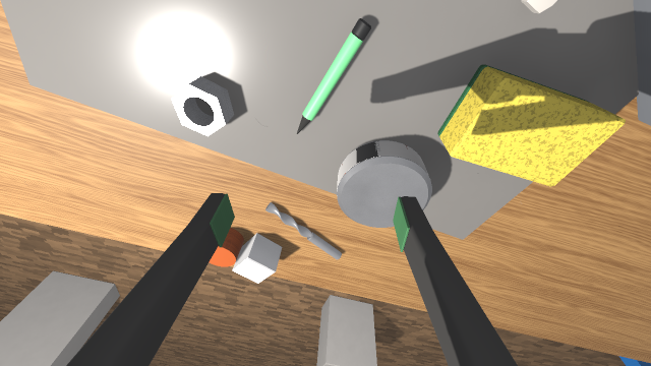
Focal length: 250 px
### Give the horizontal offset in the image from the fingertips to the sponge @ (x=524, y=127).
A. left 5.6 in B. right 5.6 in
B

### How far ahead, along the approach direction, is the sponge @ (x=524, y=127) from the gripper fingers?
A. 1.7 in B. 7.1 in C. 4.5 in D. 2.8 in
D

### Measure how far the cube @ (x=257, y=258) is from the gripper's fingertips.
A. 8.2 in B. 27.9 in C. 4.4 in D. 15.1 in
A

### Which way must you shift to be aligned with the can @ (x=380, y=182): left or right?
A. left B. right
B

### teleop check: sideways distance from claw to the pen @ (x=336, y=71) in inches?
right 0.4 in

